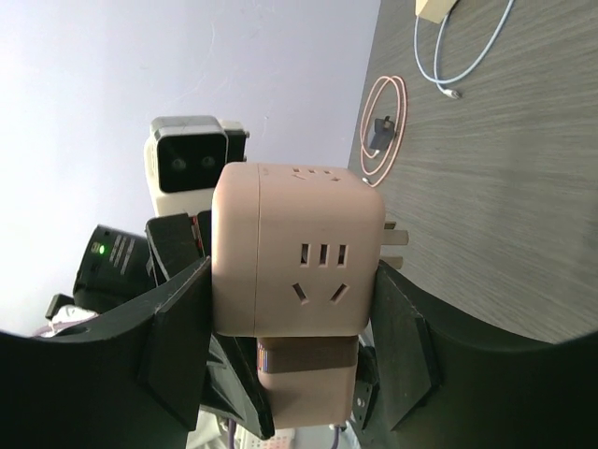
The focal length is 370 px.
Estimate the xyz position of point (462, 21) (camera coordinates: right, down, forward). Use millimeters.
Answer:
(165, -205, 368)

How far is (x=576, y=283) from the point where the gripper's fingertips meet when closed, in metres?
0.169

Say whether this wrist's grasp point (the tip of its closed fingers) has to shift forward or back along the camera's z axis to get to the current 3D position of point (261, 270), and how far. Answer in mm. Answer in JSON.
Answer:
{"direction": "back", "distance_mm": 29}

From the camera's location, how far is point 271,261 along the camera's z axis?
0.119 metres

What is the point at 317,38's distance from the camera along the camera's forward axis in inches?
28.02

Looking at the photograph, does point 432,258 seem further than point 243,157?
Yes

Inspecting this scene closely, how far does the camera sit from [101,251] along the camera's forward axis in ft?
0.853

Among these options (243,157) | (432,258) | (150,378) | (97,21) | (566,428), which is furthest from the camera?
(97,21)

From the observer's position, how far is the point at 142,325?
3.06 inches

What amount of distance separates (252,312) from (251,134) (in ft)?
2.146

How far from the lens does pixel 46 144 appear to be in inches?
27.38

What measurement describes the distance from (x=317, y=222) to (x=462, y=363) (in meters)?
0.063

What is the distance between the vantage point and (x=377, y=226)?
0.397ft

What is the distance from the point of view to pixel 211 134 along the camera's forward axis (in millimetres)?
223

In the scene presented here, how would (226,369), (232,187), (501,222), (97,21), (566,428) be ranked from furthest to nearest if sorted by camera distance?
(97,21) > (501,222) > (226,369) > (232,187) > (566,428)

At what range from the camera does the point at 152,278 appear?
26.8 centimetres

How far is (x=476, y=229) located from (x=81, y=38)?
74.3 cm

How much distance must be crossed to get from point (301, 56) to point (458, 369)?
741mm

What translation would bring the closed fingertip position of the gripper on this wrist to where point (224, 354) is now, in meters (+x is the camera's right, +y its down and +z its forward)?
(-0.031, 0.039, 0.011)

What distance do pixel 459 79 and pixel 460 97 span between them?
2.1 cm

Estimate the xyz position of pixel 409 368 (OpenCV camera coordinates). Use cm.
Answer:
(2.8, 3.7, 9.4)

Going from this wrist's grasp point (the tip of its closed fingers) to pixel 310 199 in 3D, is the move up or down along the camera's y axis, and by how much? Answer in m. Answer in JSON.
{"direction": "up", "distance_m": 0.026}

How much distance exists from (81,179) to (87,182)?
0.012 m

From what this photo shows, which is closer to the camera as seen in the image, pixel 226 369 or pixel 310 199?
pixel 310 199

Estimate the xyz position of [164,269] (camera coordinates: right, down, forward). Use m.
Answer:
(-0.071, 0.024, 0.192)

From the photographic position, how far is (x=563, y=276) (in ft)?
0.700
